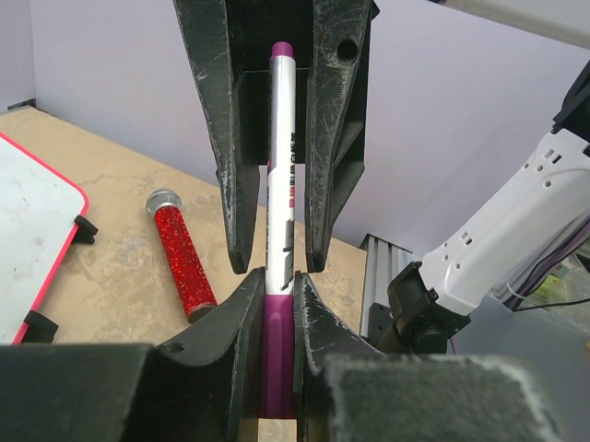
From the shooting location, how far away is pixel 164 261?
495mm

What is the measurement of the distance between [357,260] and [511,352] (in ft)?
0.965

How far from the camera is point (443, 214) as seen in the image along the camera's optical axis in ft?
2.215

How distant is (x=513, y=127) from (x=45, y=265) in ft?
2.218

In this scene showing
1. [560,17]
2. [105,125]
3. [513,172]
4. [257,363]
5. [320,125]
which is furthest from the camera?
[105,125]

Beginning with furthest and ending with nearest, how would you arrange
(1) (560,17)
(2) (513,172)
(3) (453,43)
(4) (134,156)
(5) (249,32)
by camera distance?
(4) (134,156) → (2) (513,172) → (3) (453,43) → (1) (560,17) → (5) (249,32)

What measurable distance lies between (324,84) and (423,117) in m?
0.513

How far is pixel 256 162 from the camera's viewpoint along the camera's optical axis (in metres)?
0.172

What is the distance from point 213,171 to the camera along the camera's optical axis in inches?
28.30

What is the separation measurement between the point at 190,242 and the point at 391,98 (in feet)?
1.281

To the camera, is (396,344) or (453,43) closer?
(396,344)

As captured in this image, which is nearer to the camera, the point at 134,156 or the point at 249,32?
the point at 249,32

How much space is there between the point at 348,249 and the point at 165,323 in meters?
0.368

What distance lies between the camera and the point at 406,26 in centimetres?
53.0

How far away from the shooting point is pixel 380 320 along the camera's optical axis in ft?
1.758

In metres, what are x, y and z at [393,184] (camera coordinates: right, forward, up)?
(0.171, 0.665, 0.073)

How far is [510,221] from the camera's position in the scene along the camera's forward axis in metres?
0.333

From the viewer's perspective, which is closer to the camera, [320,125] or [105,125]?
[320,125]

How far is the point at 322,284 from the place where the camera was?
57.2 centimetres

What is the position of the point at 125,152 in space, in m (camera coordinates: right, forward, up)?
(-0.330, 0.673, 0.135)

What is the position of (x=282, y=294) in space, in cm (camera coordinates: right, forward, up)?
(-0.6, 12.4, -2.4)

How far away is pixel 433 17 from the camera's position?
0.515m

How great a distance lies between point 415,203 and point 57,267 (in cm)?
56.8
